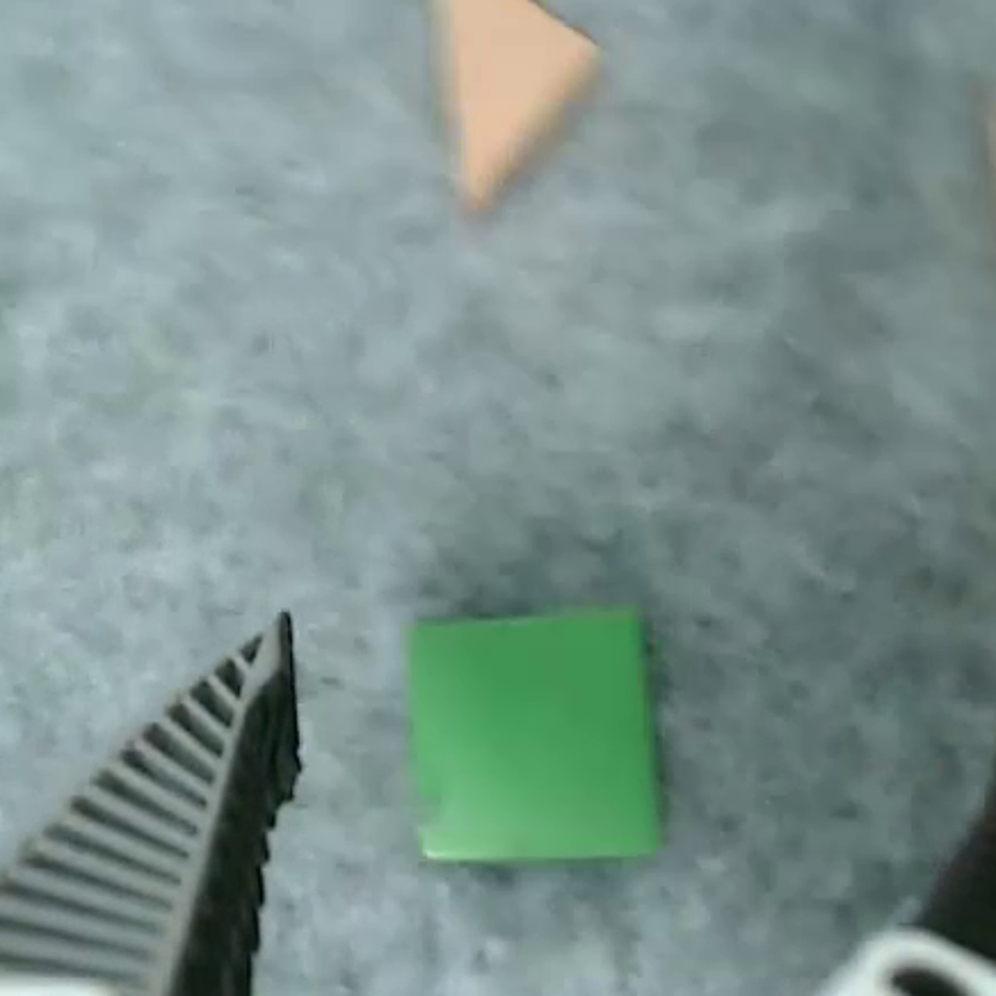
> Planning a pinch grasp on the green square at (533, 732): how wide is it in millimetres? Format: JSON
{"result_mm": 36}
> Estimate the camera's range to the green square at (533, 732). I need it in millimetres. Format: JSON
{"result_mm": 151}
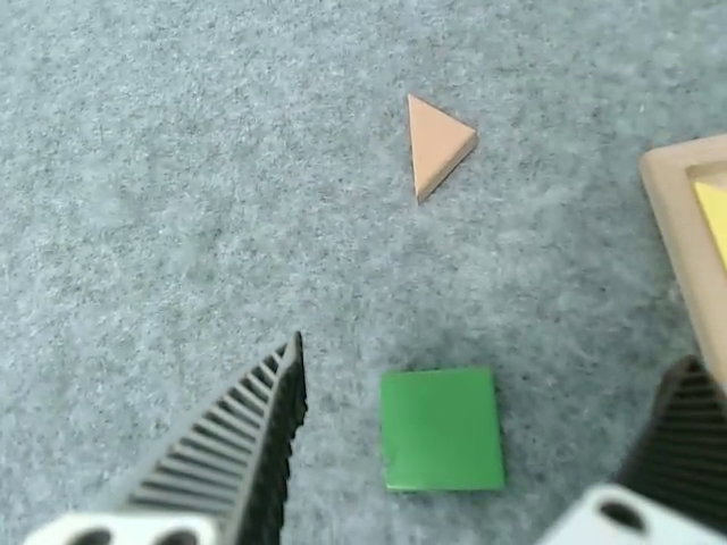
> Estimate the camera's range to the green square at (442, 429). I need it in millimetres. Format: JSON
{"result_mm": 154}
